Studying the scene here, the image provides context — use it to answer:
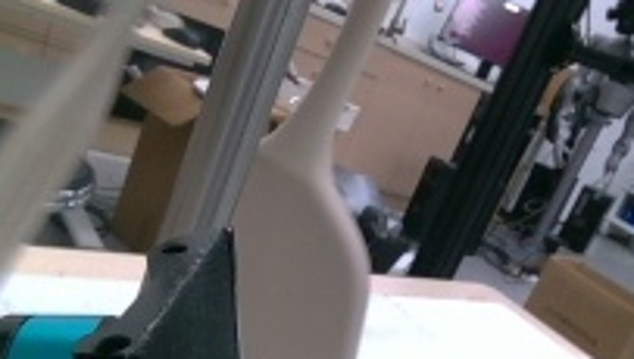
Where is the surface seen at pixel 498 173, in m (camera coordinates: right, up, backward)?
(0.415, 0.014, -1.529)

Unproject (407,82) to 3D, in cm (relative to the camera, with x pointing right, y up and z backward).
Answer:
(45.7, 47.7, -340.9)

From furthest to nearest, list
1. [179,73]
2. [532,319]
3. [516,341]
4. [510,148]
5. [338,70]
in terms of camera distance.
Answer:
[179,73], [510,148], [532,319], [516,341], [338,70]

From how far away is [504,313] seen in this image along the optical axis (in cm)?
73.0

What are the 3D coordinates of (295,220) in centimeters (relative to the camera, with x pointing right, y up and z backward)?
(-0.7, -1.3, -21.7)

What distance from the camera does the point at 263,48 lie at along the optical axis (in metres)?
0.186

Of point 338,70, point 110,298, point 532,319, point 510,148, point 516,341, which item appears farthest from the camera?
point 510,148

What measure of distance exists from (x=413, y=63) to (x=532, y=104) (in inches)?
76.48

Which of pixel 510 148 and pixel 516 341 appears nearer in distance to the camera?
pixel 516 341

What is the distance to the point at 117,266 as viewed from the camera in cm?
49.2

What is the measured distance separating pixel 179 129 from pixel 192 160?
68.95 inches

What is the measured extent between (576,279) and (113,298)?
2.116m

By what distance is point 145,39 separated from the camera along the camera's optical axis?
1602 mm

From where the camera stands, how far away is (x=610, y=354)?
7.044ft

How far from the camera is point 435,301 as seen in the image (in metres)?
0.676

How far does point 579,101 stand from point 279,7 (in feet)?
11.960

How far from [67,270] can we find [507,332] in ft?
1.422

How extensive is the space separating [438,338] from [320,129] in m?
0.423

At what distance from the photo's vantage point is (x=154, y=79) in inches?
74.44

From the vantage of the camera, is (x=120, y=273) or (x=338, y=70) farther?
(x=120, y=273)

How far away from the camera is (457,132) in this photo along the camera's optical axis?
365.4 centimetres

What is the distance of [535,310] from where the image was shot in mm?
2373
